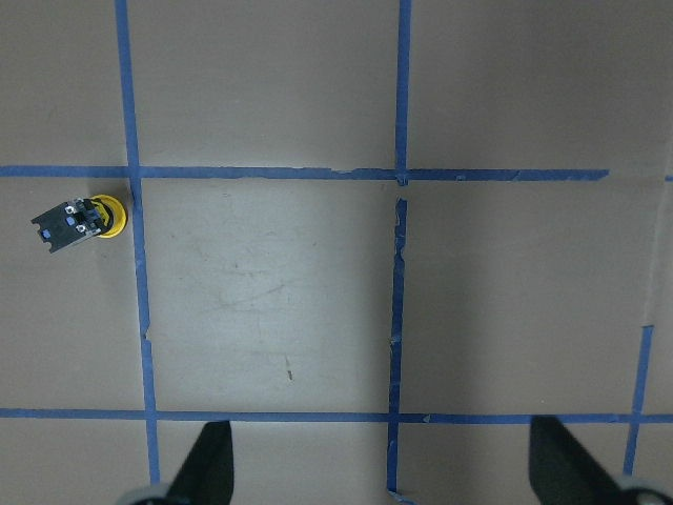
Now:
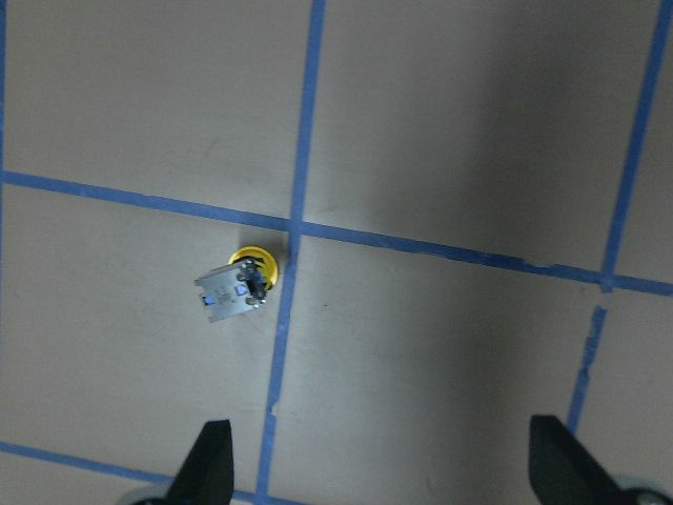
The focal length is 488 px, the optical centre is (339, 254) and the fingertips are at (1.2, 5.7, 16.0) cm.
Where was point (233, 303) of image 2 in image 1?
[65, 234]
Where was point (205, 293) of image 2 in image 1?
[42, 228]
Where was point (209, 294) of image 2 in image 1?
[45, 229]
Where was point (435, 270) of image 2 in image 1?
[260, 190]
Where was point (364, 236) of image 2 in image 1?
[194, 170]
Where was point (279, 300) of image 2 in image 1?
[133, 238]
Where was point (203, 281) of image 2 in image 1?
[39, 219]
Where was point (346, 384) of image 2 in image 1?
[204, 302]
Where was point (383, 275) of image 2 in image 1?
[217, 201]
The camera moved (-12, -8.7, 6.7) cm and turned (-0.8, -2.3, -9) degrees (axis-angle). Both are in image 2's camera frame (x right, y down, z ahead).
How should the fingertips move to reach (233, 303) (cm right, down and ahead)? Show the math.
Same point in image 1: (65, 234)
Lens distortion: small
With the camera's turn undone = (65, 234) rotated by (0.8, 2.3, 9) degrees = (97, 187)
Parallax in x = 97 − 233 = -136 px
Pixels from centre = 97 − 339 = -242 px
Depth = (focal length × move right − pixels from centre × move ahead) ÷ parallax = (488 × (-12) − (-242) × 6.7) ÷ (-136) = (-5856 − (-1621.4)) ÷ (-136) = -4234.6 ÷ (-136) = 31.1 cm
Right of the camera = (x − centre x) × depth ÷ focal length = (233 − 339) × 31.1 ÷ 488 = -6.8 cm
Down from the camera = (y − centre y) × depth ÷ focal length = (303 − 254) × 31.1 ÷ 488 = 3.1 cm
Offset = (right, down, depth) − fingertips = (-6.8, 3.1, 31.1) − (1.2, 5.7, 16.0) = (-8.0, -2.6, 15.1) cm
Would closing now pinch that exact spot? no
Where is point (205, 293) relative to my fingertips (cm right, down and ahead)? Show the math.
Same point in image 1: (42, 228)
Lens distortion: small
With the camera's turn undone = (42, 228) rotated by (0.8, 2.3, 9) degrees = (76, 178)
Parallax in x = 76 − 205 = -129 px
Pixels from centre = 76 − 339 = -263 px
Depth = (focal length × move right − pixels from centre × move ahead) ÷ parallax = (488 × (-12) − (-263) × 6.7) ÷ (-129) = (-5856 − (-1762.1)) ÷ (-129) = -4093.9 ÷ (-129) = 31.7 cm
Right of the camera = (x − centre x) × depth ÷ focal length = (205 − 339) × 31.7 ÷ 488 = -8.7 cm
Down from the camera = (y − centre y) × depth ÷ focal length = (293 − 254) × 31.7 ÷ 488 = 2.5 cm
Offset = (right, down, depth) − fingertips = (-8.7, 2.5, 31.7) − (1.2, 5.7, 16.0) = (-9.9, -3.2, 15.7) cm
Would closing now pinch that exact spot? no
